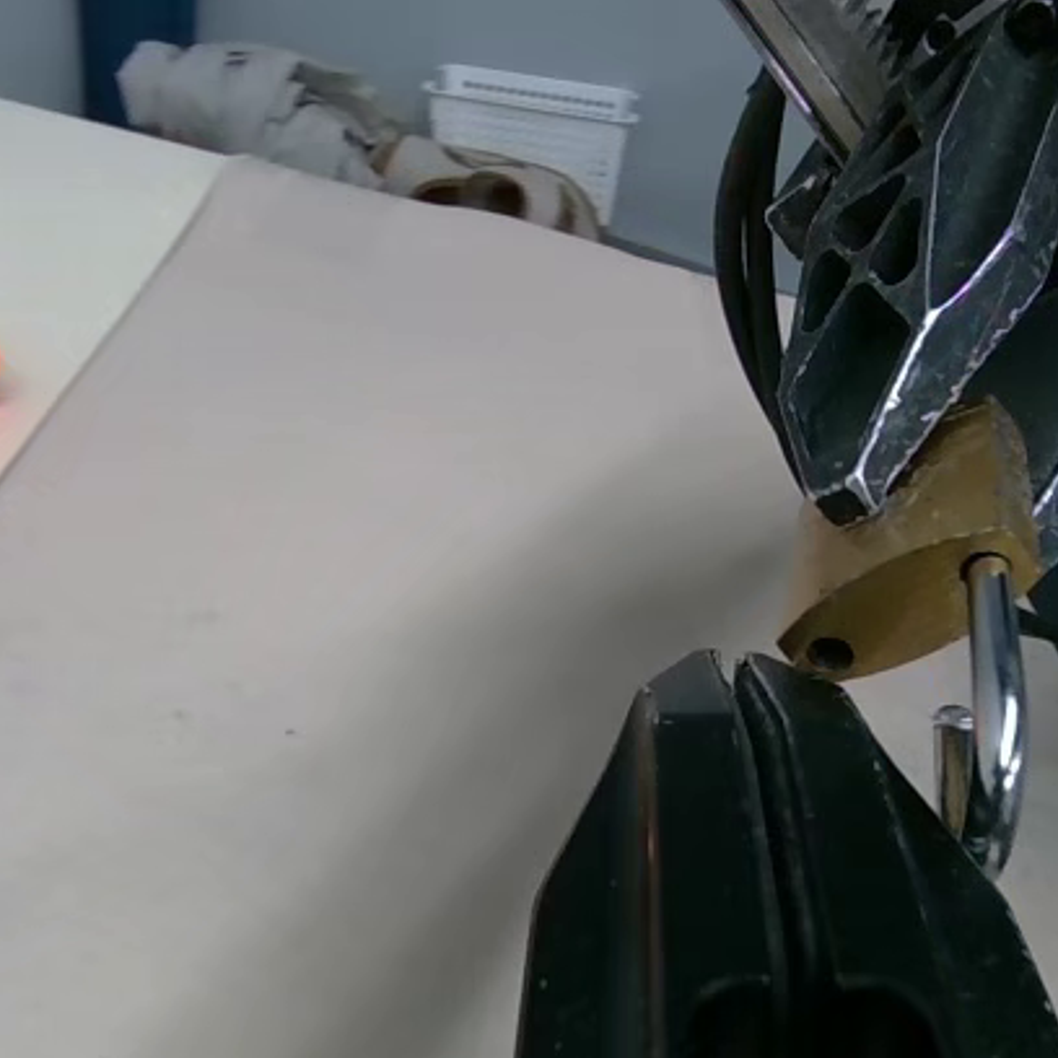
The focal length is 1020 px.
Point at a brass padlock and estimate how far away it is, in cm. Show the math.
Location: (877, 595)
Edges: (784, 633), (1027, 479)
Span in the image = sqrt((1027 - 784)^2 + (633 - 479)^2) = 288 px
Actual span ≈ 2.6 cm
Depth = focal length * actual span / span in the image = 1020 * 2.6 / 288 = 9.2 cm
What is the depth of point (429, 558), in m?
0.330
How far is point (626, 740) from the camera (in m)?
0.083
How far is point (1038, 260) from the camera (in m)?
0.104
